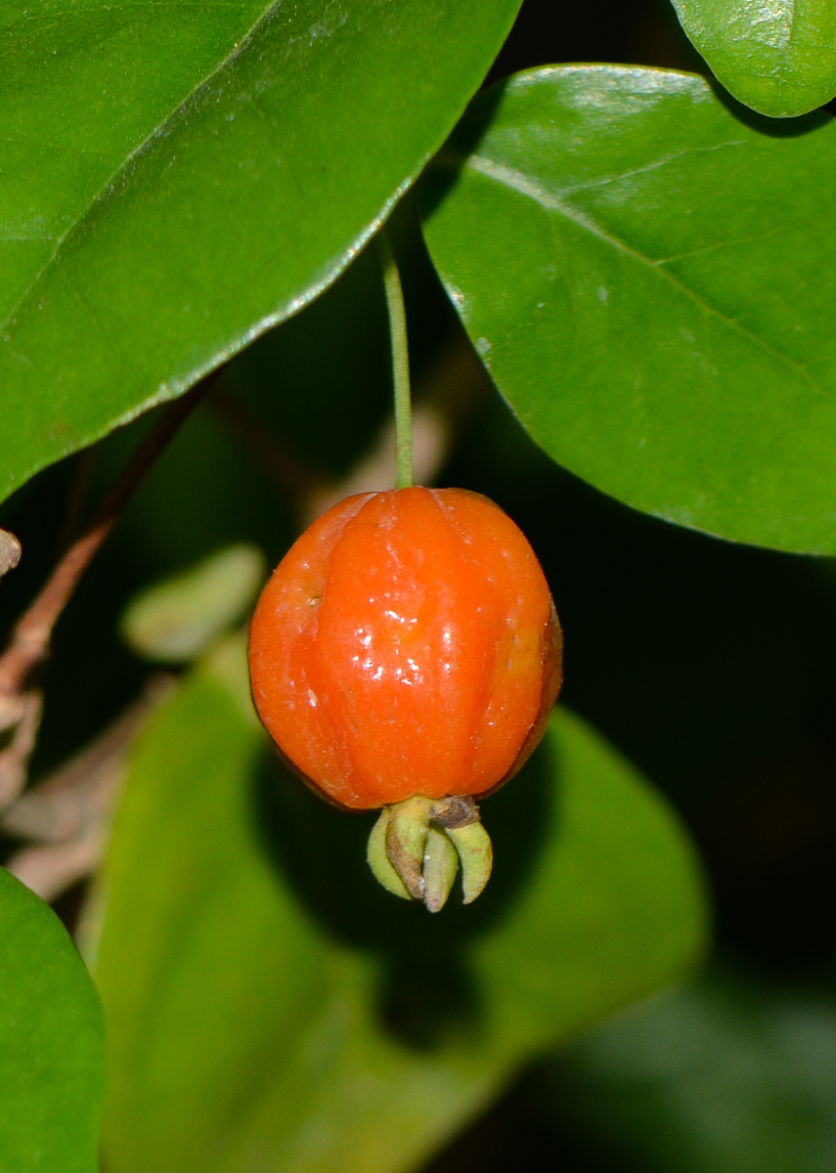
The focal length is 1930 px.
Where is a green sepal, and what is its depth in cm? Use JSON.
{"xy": [438, 868], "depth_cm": 13.8}
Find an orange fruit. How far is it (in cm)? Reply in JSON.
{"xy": [407, 647], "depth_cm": 13.1}
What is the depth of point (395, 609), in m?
0.131
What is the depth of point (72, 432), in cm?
12.3
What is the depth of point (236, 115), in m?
0.128
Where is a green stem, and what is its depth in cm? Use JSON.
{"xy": [398, 360], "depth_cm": 14.5}
